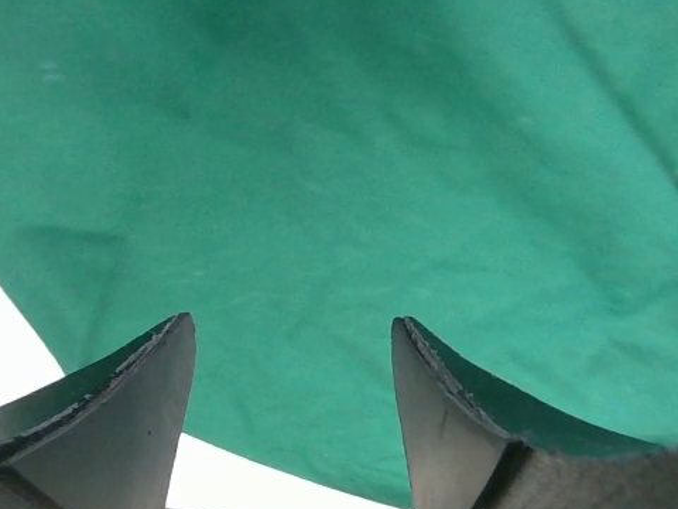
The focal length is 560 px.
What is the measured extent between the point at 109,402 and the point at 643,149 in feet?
0.722

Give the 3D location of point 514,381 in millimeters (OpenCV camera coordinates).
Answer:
(101, 73, 324)

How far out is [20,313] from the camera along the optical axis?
9.22 inches

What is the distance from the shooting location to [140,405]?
10.1cm

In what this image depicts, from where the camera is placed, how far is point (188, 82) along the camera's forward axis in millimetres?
176

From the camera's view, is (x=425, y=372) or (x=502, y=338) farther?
(x=502, y=338)

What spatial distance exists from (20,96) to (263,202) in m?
0.088

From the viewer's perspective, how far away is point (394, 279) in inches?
9.98

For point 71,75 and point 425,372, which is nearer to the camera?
point 425,372

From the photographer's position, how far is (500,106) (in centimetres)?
20.2

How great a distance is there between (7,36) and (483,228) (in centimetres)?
18.7

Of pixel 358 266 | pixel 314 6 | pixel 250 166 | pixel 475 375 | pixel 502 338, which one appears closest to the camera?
pixel 475 375

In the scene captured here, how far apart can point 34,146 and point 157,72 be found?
0.166ft

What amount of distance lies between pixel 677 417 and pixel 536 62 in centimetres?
29.5

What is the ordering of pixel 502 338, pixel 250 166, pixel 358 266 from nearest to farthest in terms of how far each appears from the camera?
1. pixel 250 166
2. pixel 358 266
3. pixel 502 338

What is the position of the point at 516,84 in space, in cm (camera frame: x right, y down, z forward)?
(6.2, -6.0, 19.8)

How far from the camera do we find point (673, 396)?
35.8 cm

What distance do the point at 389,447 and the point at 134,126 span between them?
0.258m

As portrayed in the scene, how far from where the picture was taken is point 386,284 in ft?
0.836

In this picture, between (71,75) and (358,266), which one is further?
(358,266)

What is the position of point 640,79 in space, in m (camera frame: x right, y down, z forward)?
(0.108, -0.063, 0.204)

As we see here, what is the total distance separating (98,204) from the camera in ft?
0.658

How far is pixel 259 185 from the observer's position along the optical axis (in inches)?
8.16
